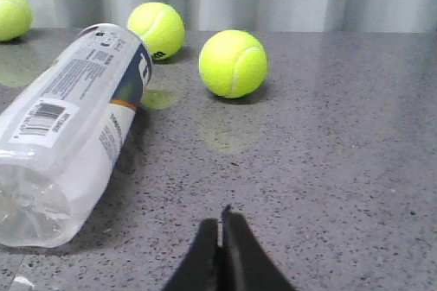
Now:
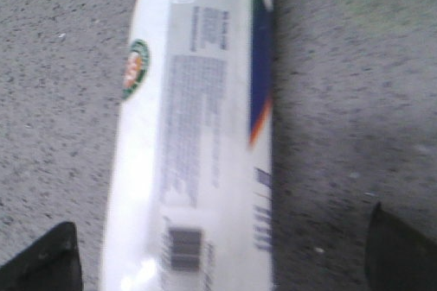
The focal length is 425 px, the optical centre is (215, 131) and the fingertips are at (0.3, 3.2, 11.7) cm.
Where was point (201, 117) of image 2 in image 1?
[81, 77]
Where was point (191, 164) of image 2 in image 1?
[67, 87]
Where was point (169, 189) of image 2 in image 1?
[48, 92]
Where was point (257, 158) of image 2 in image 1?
[115, 111]
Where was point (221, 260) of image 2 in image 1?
[73, 120]
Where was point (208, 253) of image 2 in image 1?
[64, 115]
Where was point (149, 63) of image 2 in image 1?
[56, 63]
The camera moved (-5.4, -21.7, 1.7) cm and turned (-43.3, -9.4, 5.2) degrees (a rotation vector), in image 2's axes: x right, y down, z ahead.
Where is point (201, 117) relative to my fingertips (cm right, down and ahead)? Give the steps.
In image 1: (81, 77)
Lens distortion: small
With the camera's turn undone = (81, 77) rotated by (43.3, 9.4, -5.2) degrees = (84, -348)
Shift in y = -348 - 117 = -465 px
Pixels from centre = -348 - 131 = -479 px
Depth = (focal length * move down - pixels from centre * move ahead) / shift = (425 * (-21.7) - (-479) * 1.7) / (-465) = (-9222.5 - (-814.3)) / (-465) = -8408.2 / (-465) = 18.1 cm
Right of the camera = (x - centre x) * depth / focal length = (201 - 215) * 18.1 / 425 = -0.6 cm
Down from the camera = (y - centre y) * depth / focal length = (117 - 131) * 18.1 / 425 = -0.6 cm
From the fingertips = (right, down, depth) - fingertips = (-0.6, -0.6, 18.1) - (0.3, 3.2, 11.7) = (-0.9, -3.8, 6.4) cm
Is that point where the fingertips would close? no
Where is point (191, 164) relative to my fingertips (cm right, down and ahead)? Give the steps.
In image 1: (67, 87)
Lens distortion: small
With the camera's turn undone = (67, 87) rotated by (43.3, 9.4, -5.2) degrees = (70, -322)
Shift in y = -322 - 164 = -486 px
Pixels from centre = -322 - 131 = -453 px
Depth = (focal length * move down - pixels from centre * move ahead) / shift = (425 * (-21.7) - (-453) * 1.7) / (-486) = (-9222.5 - (-770.1)) / (-486) = -8452.4 / (-486) = 17.4 cm
Right of the camera = (x - centre x) * depth / focal length = (191 - 215) * 17.4 / 425 = -1.0 cm
Down from the camera = (y - centre y) * depth / focal length = (164 - 131) * 17.4 / 425 = 1.4 cm
From the fingertips = (right, down, depth) - fingertips = (-1.0, 1.4, 17.4) - (0.3, 3.2, 11.7) = (-1.3, -1.8, 5.7) cm
Is that point where the fingertips would close? no
